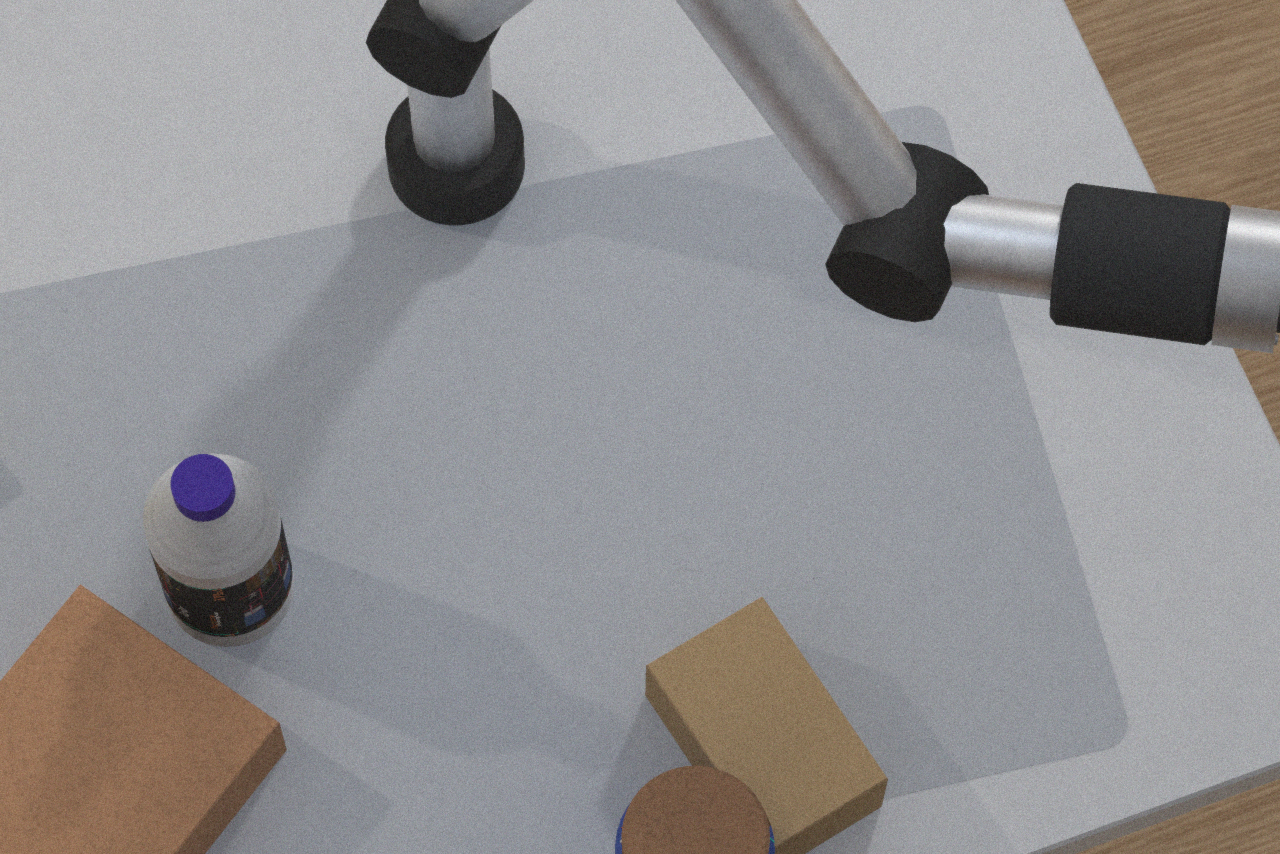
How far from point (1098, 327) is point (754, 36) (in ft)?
0.673

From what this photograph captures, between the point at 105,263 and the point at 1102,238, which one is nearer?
the point at 1102,238

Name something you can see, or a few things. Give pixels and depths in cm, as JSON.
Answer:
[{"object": "bottle", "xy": [219, 549], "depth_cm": 171.6}]

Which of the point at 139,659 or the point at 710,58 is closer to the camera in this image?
the point at 139,659

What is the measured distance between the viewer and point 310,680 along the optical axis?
1805 mm

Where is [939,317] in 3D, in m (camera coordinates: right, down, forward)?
(0.160, -0.058, 1.890)

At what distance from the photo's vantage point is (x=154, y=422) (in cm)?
186.2

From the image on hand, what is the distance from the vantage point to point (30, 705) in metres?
1.752

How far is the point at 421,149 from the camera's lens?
1876mm

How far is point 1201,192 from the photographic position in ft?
8.755

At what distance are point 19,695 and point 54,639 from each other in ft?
0.109

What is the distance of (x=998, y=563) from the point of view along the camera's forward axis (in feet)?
6.017

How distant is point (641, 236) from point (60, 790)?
43.5cm

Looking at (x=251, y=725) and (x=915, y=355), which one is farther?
(x=915, y=355)

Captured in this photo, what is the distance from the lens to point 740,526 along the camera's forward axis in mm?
1841

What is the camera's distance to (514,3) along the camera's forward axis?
1690mm

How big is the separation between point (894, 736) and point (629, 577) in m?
0.160

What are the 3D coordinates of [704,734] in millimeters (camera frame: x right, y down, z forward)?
(32, 152, 1746)
